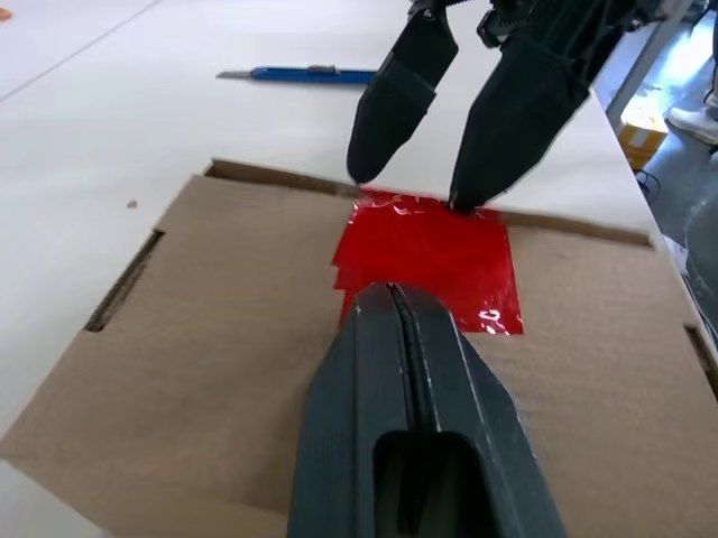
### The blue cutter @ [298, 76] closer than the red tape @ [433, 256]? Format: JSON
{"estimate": false}

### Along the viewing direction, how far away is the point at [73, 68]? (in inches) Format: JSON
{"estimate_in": 13}

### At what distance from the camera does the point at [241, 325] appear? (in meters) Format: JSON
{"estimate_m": 0.10}

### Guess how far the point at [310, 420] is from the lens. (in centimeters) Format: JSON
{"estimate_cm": 6}

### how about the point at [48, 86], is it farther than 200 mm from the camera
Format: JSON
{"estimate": true}

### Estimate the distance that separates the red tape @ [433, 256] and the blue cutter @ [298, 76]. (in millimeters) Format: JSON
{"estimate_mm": 262}

